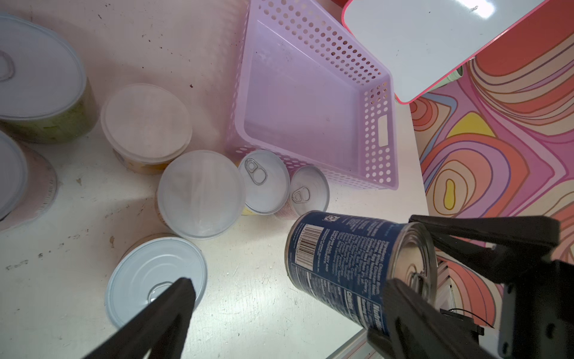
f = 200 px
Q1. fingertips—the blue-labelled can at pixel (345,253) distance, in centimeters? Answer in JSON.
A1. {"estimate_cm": 7.5}

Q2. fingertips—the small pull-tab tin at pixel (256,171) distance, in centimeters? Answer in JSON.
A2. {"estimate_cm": 16.1}

